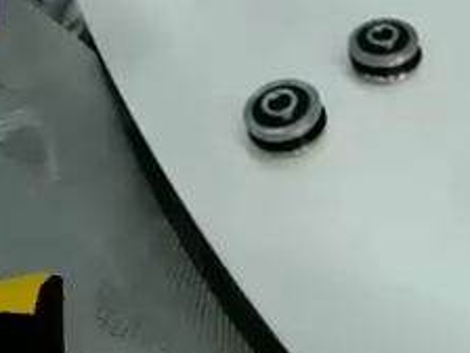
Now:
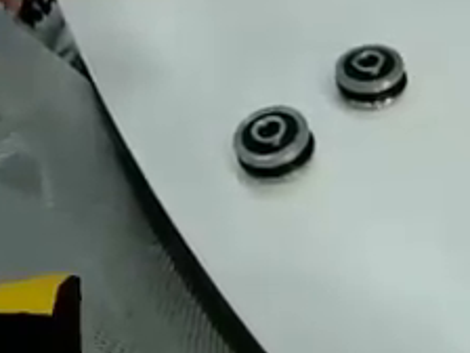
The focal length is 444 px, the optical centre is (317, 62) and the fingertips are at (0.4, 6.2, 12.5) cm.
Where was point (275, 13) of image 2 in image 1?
out of view
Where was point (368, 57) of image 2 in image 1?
[382, 31]
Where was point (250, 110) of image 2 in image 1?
[261, 82]
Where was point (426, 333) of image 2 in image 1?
[439, 321]
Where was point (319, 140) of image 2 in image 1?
[331, 114]
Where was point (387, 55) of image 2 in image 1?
[401, 29]
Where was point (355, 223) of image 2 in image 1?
[367, 201]
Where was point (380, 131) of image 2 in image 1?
[394, 107]
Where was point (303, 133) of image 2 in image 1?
[314, 107]
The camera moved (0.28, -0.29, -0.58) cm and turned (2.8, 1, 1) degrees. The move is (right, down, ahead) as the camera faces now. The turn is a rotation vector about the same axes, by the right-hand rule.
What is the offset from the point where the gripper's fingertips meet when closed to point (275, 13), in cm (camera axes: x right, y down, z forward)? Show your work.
In image 1: out of view, so can't triangulate
Estimated depth ~ 37.1 cm
Right of the camera = (x - centre x) * depth / focal length = (275 - 317) * 37.1 / 444 = -3.5 cm
Down from the camera = (y - centre y) * depth / focal length = (13 - 62) * 37.1 / 444 = -4.1 cm
Offset = (right, down, depth) - fingertips = (-3.5, -4.1, 37.1) - (0.4, 6.2, 12.5) = (-3.9, -10.3, 24.6) cm
If I closed now, would that point be between the fingertips? no
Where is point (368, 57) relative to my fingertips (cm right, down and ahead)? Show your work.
In image 1: (382, 31)
Lens distortion: small
Corrected for the turn = (382, 31) rotated by (-2.8, -1, -1) degrees = (374, 52)
Disparity in x = 374 - 368 = 6 px, too small to triangulate
Estimated depth ~ 27.2 cm
Right of the camera = (x - centre x) * depth / focal length = (368 - 317) * 27.2 / 444 = 3.1 cm
Down from the camera = (y - centre y) * depth / focal length = (57 - 62) * 27.2 / 444 = -0.3 cm
Offset = (right, down, depth) - fingertips = (3.1, -0.3, 27.2) - (0.4, 6.2, 12.5) = (2.7, -6.5, 14.7) cm
If I closed now, would that point be between the fingertips? no
